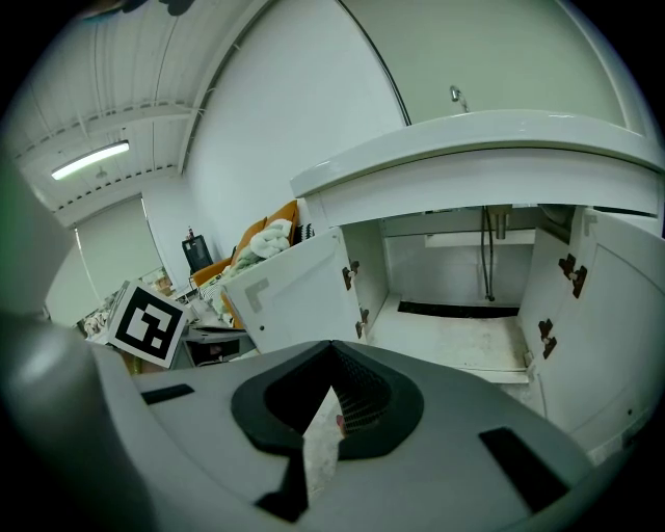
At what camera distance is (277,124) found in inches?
33.82

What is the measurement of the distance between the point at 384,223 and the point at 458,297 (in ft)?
1.839

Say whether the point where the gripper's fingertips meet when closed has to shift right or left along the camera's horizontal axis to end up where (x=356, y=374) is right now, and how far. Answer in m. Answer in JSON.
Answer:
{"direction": "right", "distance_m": 0.021}

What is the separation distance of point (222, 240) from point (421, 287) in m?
2.747

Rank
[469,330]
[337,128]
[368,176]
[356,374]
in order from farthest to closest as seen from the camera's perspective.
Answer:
[337,128] → [469,330] → [368,176] → [356,374]

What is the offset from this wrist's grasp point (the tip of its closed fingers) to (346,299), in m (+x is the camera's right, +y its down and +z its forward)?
(0.046, 0.039, 0.302)

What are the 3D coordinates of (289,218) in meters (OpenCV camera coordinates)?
(-0.279, -0.303, 0.985)

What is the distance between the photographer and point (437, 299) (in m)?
0.766

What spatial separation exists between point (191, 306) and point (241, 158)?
177.6cm

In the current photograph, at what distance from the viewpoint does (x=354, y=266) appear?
0.450 metres

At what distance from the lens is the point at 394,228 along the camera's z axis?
0.731 meters

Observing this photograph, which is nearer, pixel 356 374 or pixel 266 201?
pixel 356 374

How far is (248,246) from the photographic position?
2.334 ft

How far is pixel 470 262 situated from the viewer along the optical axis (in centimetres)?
59.5

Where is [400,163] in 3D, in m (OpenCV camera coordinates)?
(0.122, -0.181, 0.238)

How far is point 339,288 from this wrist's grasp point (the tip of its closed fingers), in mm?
274

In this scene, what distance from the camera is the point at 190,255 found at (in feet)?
6.974

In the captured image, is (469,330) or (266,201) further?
(266,201)

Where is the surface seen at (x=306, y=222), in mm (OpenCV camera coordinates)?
(-183, -297, 1075)

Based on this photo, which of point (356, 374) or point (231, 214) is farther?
point (231, 214)

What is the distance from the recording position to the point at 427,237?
67.4 cm

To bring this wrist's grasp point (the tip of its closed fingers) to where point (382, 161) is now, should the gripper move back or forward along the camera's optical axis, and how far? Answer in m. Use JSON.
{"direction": "forward", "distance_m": 0.121}

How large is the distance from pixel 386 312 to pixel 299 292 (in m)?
0.539

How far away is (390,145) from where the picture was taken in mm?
209

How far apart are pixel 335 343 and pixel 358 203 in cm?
29.5

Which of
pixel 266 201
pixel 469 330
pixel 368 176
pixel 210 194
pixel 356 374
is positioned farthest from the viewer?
pixel 210 194

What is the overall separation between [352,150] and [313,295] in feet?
0.929
